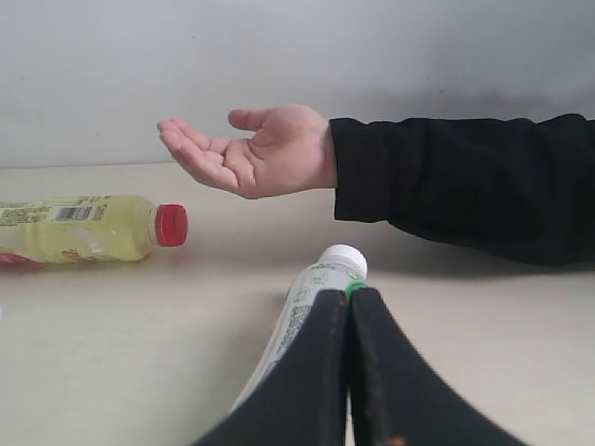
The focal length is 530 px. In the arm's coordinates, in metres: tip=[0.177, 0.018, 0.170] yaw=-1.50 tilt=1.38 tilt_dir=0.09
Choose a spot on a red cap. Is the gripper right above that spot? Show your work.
Red cap: at (173, 218)
Going straight down, the gripper lands: below the image
Gap right in the image ≈ -0.168 m
Gap up in the image ≈ 0.323 m
Image right, in the arm's axes = (cos(yaw), sin(yaw)) = (cos(-1.50), sin(-1.50)) = (0.071, -0.997)
Image up, in the arm's axes = (-sin(yaw), cos(yaw)) = (0.997, 0.071)
Move = gap right × image right + gap up × image up = -0.168 × (0.071, -0.997) + 0.323 × (0.997, 0.071) = (0.310, 0.190) m
New position = tip + move = (0.177, 0.018) + (0.310, 0.190) = (0.487, 0.208) m
Distance to move = √(0.310² + 0.190²) = 0.364 m
Lined up (within 0.02 m)? 0.364 ≥ 0.02, so no
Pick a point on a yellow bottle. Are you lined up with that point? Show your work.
Yellow bottle: at (91, 228)
Going straight down, the gripper lands: below the image
Gap right in the image ≈ -0.234 m
Gap up in the image ≈ 0.302 m
Image right, in the arm's axes = (cos(yaw), sin(yaw)) = (cos(-1.50), sin(-1.50)) = (0.071, -0.997)
Image up, in the arm's axes = (-sin(yaw), cos(yaw)) = (0.997, 0.071)
Move = gap right × image right + gap up × image up = -0.234 × (0.071, -0.997) + 0.302 × (0.997, 0.071) = (0.284, 0.255) m
New position = tip + move = (0.177, 0.018) + (0.284, 0.255) = (0.461, 0.273) m
Distance to move = √(0.284² + 0.255²) = 0.382 m
Lined up (within 0.02 m)? 0.382 ≥ 0.02, so no
